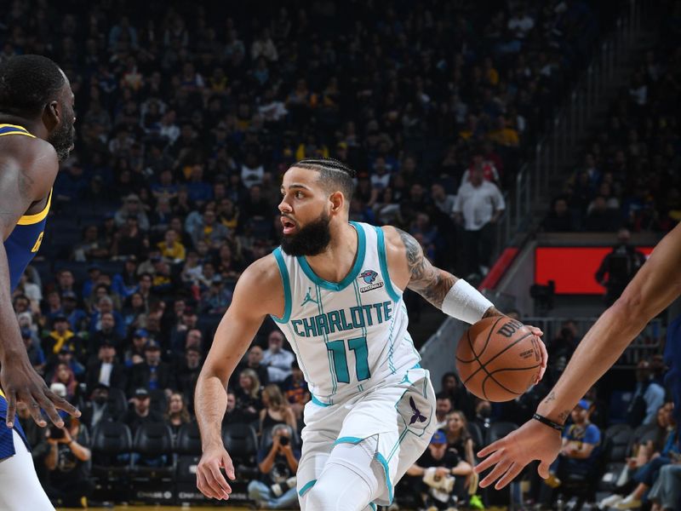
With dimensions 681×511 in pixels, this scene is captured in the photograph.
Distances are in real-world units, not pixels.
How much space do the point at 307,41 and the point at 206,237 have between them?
254 inches

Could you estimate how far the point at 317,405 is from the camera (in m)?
5.06

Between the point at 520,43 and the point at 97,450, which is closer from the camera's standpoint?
the point at 97,450

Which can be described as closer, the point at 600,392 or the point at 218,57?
the point at 600,392

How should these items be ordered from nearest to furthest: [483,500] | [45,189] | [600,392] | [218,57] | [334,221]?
[45,189], [334,221], [483,500], [600,392], [218,57]

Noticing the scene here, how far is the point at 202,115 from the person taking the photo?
18484 mm

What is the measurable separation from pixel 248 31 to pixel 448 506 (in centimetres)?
1295

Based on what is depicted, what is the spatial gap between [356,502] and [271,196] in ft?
41.9

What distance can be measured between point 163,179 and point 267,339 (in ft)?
14.1

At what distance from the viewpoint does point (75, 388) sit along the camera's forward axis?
1260 centimetres

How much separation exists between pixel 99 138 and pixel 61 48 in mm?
2950

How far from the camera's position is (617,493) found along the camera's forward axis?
10914 millimetres

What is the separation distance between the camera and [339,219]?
5.14 meters

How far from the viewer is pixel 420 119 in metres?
18.4

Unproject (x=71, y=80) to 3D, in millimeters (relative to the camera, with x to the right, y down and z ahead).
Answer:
(-4829, -3145, 19109)

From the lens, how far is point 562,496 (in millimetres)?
11078

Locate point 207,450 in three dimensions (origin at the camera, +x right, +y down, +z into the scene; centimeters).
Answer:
(-57, 83, 453)

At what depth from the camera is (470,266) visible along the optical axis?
15.2m

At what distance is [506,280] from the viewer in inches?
591

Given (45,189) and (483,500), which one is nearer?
(45,189)

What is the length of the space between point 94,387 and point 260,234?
14.1 ft

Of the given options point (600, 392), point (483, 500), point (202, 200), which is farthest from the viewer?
point (202, 200)

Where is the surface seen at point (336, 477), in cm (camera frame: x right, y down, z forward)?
(-2, 95, 455)
